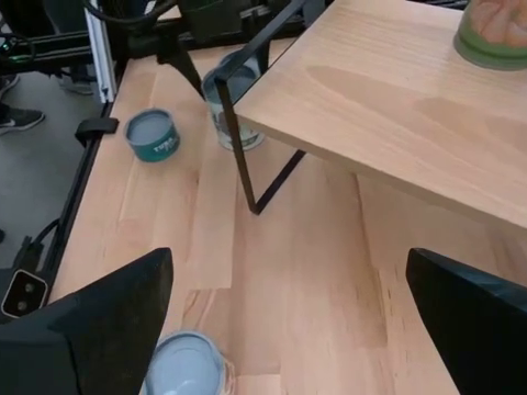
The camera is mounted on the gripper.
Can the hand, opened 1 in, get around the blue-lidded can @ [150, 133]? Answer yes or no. No
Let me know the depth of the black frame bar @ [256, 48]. About 25.5 cm from the camera.
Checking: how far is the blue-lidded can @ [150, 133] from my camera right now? 44.4 cm, roughly.
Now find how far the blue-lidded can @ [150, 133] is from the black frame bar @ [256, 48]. About 23.4 cm apart.
